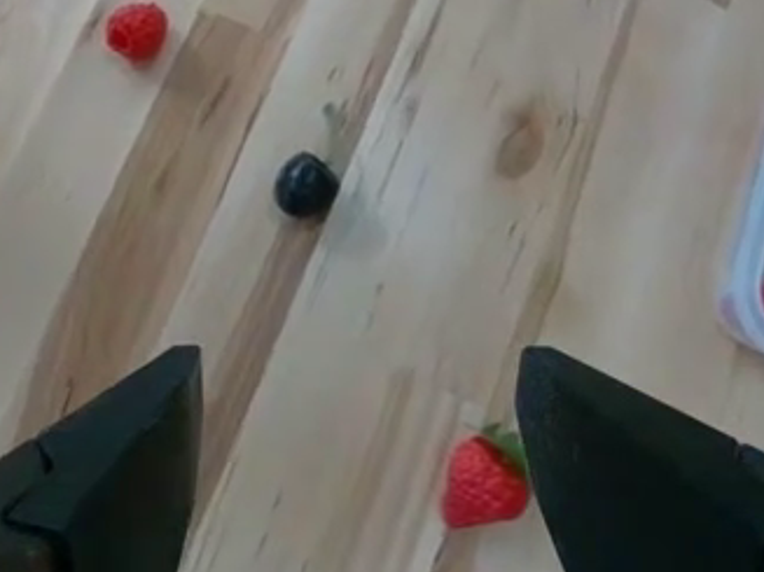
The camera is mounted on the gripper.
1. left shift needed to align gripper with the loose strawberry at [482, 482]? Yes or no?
no
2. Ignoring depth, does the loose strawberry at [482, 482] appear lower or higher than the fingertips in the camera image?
lower
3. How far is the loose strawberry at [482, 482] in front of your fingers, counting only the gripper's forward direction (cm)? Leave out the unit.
13
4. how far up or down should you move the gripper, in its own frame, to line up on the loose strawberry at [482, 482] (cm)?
down by 11
